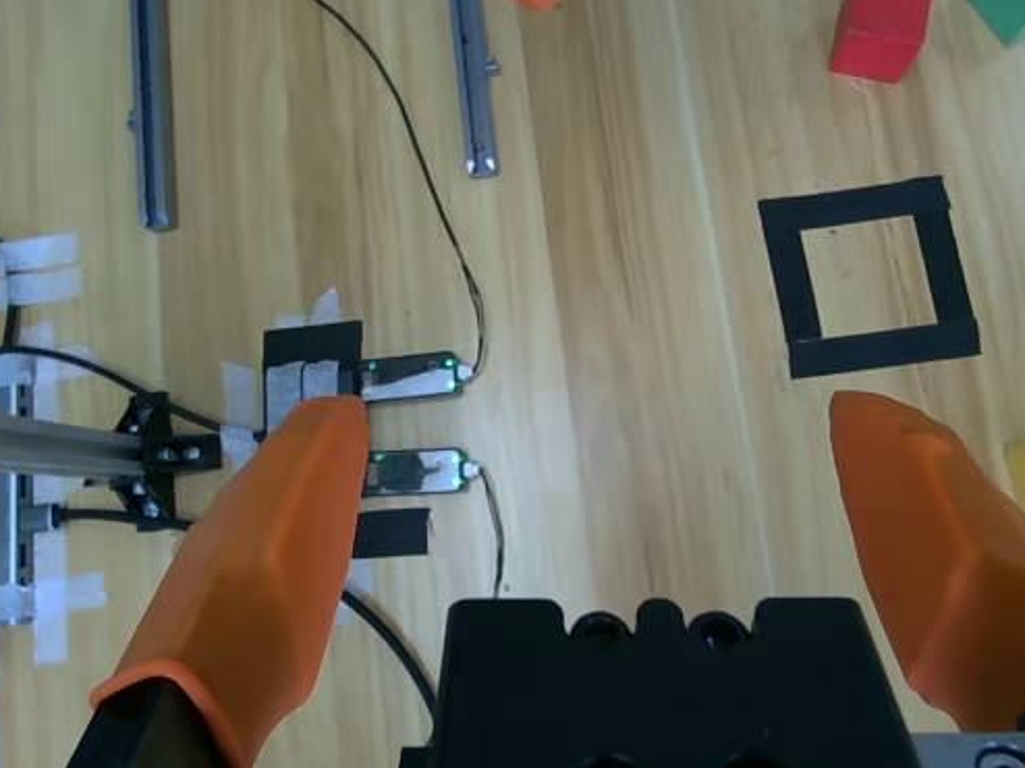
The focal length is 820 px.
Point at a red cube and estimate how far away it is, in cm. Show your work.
Position in the image: (889, 5)
Endpoints: (838, 16), (926, 32)
Size in pixels = √((926 - 838)² + (32 - 16)²) = 89 px
Physical size ≈ 4.6 cm
Distance = focal length · physical size / size in pixels = 820 · 4.6 / 89 = 42.4 cm
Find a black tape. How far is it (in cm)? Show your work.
Position in the image: (916, 198)
Endpoints: (776, 292), (958, 265)
Size in pixels = √((958 - 776)² + (292 - 265)²) = 184 px
Physical size ≈ 10.1 cm
Distance = focal length · physical size / size in pixels = 820 · 10.1 / 184 = 45.0 cm
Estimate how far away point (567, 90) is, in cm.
46.9
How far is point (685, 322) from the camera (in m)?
0.443
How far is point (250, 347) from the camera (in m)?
0.453
